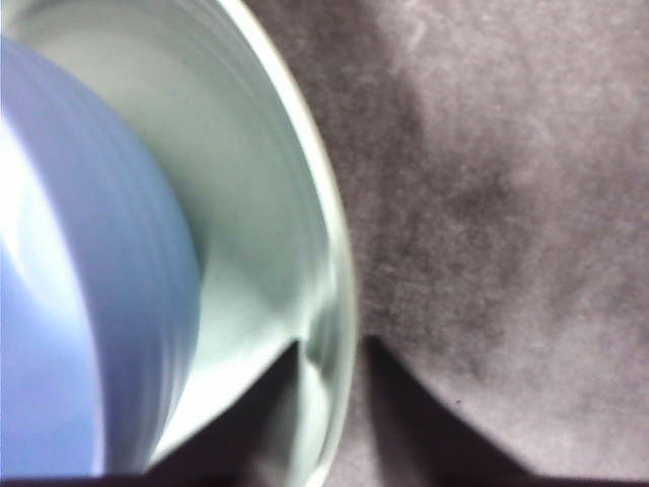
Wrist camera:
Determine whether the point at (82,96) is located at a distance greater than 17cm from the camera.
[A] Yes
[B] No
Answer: B
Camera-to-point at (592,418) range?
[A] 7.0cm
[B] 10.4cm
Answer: B
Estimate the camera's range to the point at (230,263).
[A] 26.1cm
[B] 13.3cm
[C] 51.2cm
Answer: B
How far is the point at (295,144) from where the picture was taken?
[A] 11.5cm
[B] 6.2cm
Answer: A
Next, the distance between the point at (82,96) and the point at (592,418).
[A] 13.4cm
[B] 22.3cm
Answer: A
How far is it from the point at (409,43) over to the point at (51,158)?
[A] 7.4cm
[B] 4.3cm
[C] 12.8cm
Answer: A
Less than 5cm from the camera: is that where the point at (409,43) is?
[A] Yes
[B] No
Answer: B
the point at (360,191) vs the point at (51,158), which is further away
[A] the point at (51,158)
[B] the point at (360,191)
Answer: B
